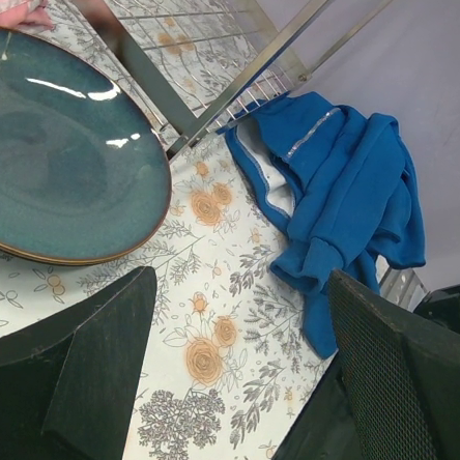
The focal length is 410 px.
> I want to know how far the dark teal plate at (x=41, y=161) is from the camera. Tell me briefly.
Around 0.32 meters.
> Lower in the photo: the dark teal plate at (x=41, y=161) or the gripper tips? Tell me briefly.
In the photo, the gripper tips appear lower than the dark teal plate at (x=41, y=161).
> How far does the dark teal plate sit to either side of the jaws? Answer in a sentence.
My estimate is 0.16 meters left.
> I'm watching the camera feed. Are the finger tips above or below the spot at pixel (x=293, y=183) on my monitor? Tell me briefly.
The finger tips appear below the spot at pixel (x=293, y=183) in the shot.
